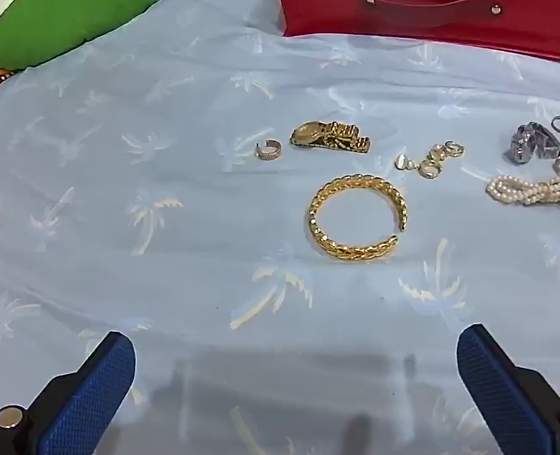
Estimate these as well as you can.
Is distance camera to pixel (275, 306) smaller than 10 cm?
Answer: No
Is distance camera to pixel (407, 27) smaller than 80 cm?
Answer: Yes
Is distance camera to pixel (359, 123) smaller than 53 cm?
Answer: Yes
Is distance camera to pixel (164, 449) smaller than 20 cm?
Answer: Yes
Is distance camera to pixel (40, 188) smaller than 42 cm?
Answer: Yes
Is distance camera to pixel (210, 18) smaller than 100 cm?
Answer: Yes
